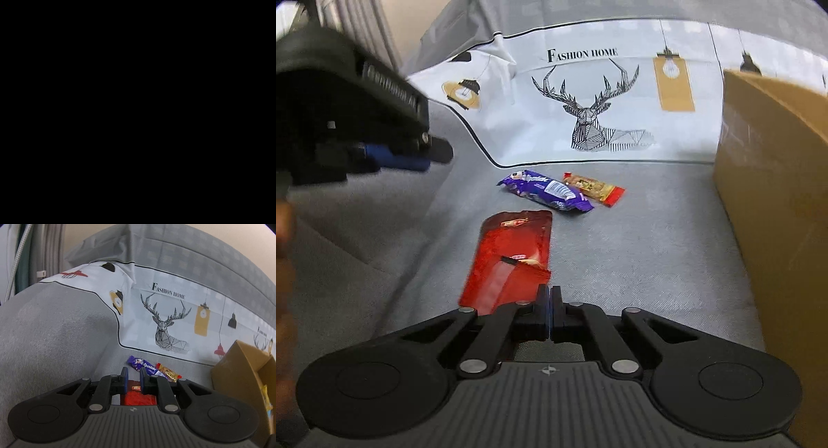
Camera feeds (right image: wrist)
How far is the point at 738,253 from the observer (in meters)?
0.185

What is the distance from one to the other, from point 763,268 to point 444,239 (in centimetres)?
30.4

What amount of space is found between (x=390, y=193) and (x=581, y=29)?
16.64 inches

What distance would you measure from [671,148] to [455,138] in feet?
0.928

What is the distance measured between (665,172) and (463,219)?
0.803ft

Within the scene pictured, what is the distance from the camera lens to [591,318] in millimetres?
86

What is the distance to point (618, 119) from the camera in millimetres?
372

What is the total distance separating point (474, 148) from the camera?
312 mm

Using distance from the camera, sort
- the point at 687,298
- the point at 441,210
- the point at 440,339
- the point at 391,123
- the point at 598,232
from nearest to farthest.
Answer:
the point at 440,339 → the point at 391,123 → the point at 687,298 → the point at 598,232 → the point at 441,210

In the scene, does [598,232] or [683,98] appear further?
[683,98]

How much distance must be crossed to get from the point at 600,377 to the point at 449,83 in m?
0.363

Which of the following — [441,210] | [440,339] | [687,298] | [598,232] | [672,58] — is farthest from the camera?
[672,58]

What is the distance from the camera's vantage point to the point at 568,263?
0.216 m

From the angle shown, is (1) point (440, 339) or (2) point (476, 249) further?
(2) point (476, 249)

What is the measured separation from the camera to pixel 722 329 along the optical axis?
0.144 m

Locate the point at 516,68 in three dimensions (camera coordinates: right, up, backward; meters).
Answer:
(-0.064, 0.305, -0.415)

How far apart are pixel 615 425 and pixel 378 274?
0.738ft

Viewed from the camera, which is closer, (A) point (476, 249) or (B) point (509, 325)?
(B) point (509, 325)

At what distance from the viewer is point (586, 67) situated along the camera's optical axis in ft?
1.254

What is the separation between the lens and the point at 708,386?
1.68 inches

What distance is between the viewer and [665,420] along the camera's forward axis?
0.036 metres

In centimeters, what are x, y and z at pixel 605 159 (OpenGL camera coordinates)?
(7.2, 9.1, -31.9)

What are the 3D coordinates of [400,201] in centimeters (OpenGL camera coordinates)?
(-14.5, 2.8, -22.1)
